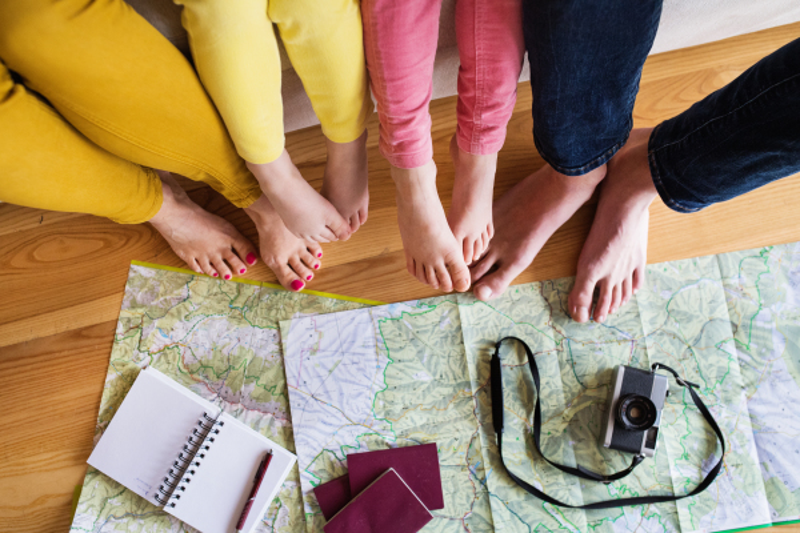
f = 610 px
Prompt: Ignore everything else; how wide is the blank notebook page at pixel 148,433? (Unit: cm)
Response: Probably around 10.2 centimetres.

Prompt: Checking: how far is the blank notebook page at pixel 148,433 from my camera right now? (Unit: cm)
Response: Maybe 83.3 centimetres.

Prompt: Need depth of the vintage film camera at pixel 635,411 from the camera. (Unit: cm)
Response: I'd say 79.5 centimetres.

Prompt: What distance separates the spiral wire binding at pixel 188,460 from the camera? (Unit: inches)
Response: It's about 32.4 inches away.

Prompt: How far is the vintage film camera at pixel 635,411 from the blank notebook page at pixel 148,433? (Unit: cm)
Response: Estimated: 65.2 centimetres.

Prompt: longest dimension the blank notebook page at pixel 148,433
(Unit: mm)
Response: Estimated 156 millimetres.

